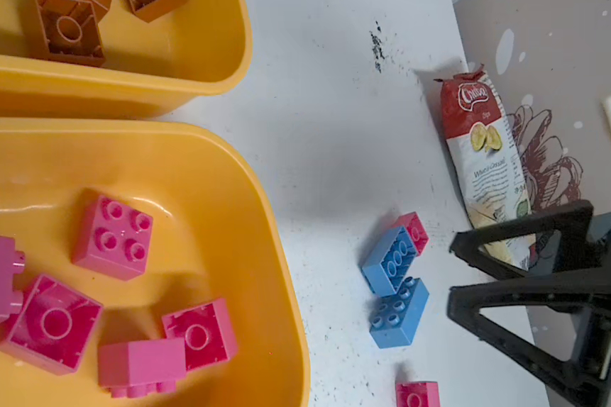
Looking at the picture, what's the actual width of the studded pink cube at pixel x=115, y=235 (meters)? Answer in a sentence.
The real-world width of the studded pink cube at pixel x=115, y=235 is close to 0.034 meters.
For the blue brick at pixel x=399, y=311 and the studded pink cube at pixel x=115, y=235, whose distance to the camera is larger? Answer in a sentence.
Of the two, the blue brick at pixel x=399, y=311 and the studded pink cube at pixel x=115, y=235, the farther is the blue brick.
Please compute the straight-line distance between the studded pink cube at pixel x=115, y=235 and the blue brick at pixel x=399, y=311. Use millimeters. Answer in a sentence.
The estimated distance from the blue brick at pixel x=399, y=311 to the studded pink cube at pixel x=115, y=235 is 263 millimeters.
